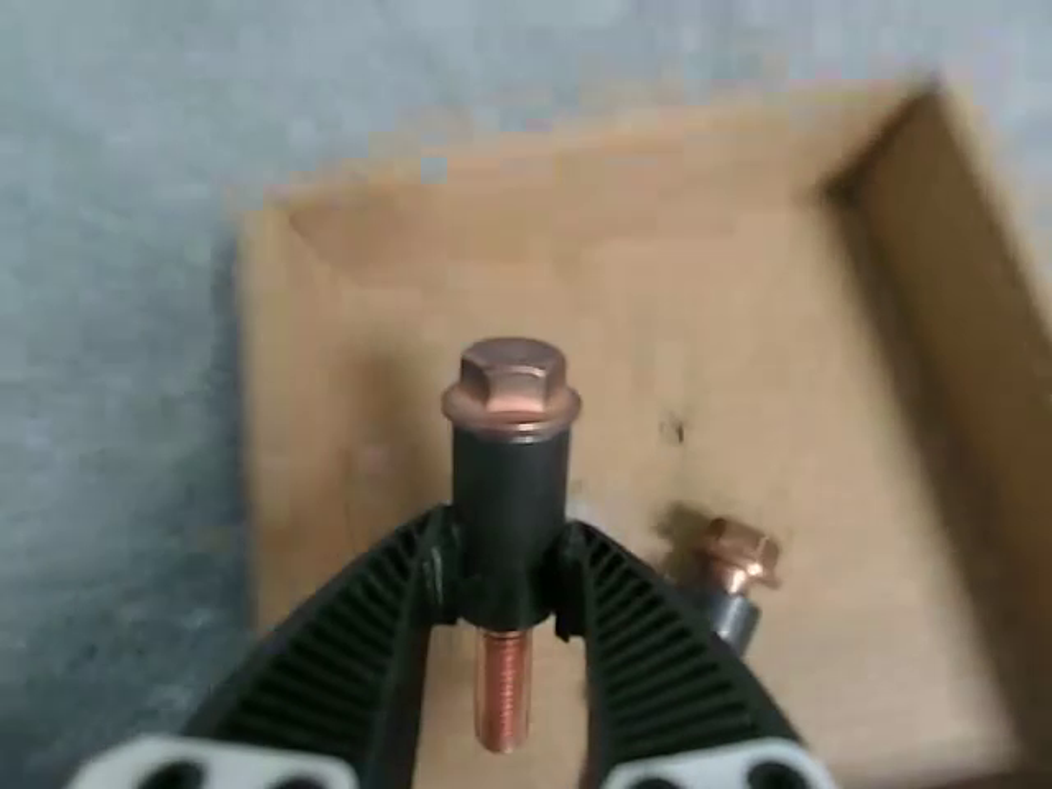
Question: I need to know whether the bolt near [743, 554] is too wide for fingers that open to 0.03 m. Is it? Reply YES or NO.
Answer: NO

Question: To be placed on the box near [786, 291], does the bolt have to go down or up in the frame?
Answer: up

